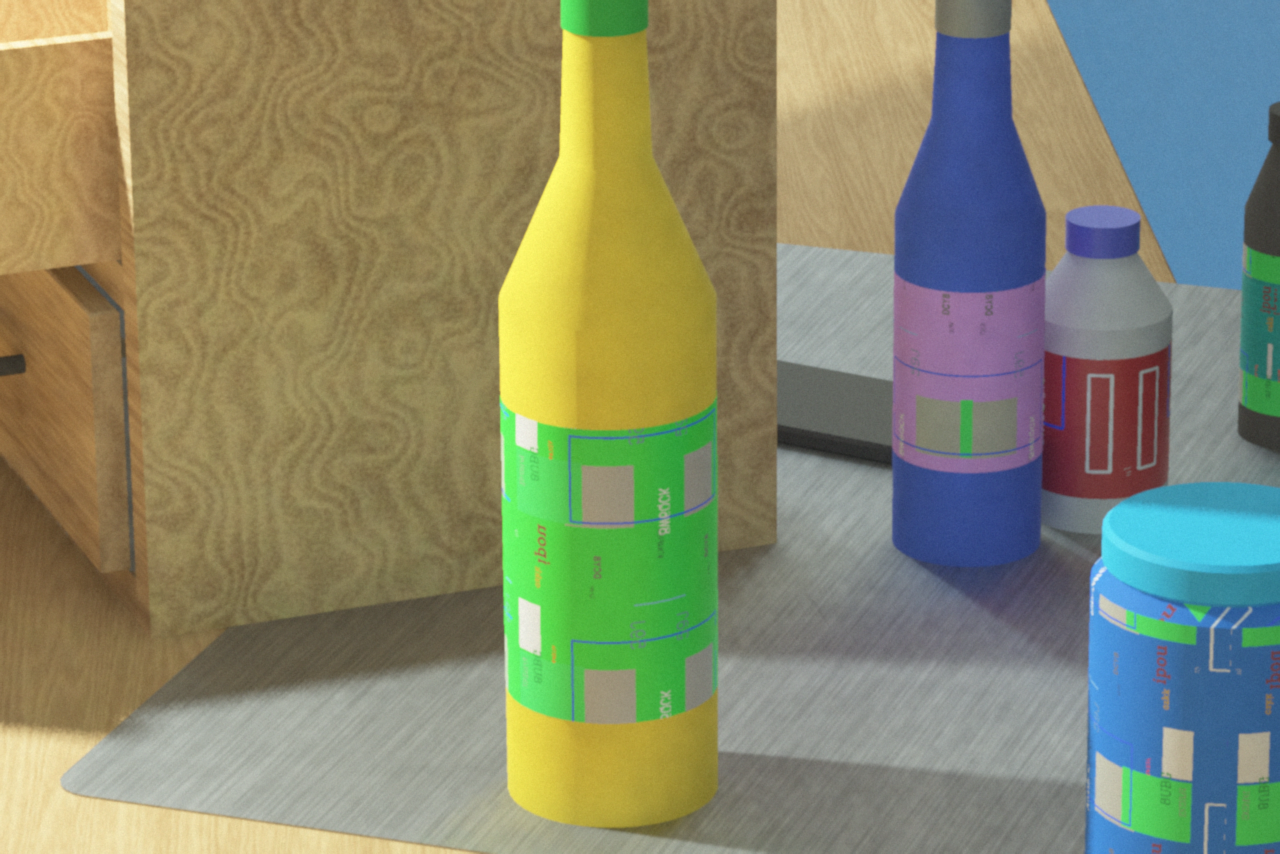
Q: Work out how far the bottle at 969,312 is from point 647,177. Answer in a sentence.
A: The direct distance between the bottle at 969,312 and point 647,177 works out to 0.28 meters.
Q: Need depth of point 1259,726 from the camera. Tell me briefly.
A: In camera coordinates, point 1259,726 has a depth of 1.78 meters.
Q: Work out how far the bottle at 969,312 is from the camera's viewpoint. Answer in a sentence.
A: The picture puts the bottle at 969,312 at a depth of 2.10 meters.
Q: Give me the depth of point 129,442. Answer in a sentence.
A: Seen from the camera, point 129,442 lies at a depth of 2.07 meters.
